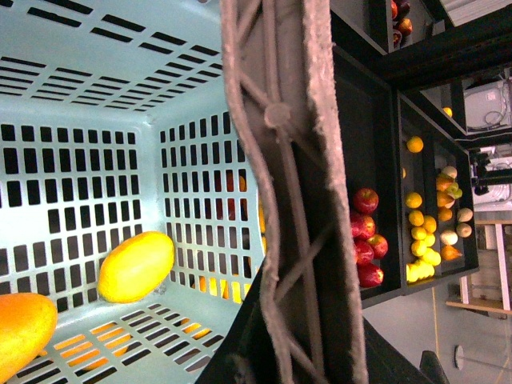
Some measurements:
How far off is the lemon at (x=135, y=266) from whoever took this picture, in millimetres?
Roughly 306 millimetres

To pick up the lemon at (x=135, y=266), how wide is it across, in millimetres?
Roughly 57 millimetres

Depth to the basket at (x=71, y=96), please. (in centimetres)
Roughly 26.6 centimetres

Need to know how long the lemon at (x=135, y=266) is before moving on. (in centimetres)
Roughly 8.5 centimetres

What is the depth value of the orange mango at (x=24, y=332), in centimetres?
Roughly 22.9 centimetres

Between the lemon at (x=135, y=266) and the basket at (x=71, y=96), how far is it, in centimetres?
Roughly 16.1 centimetres

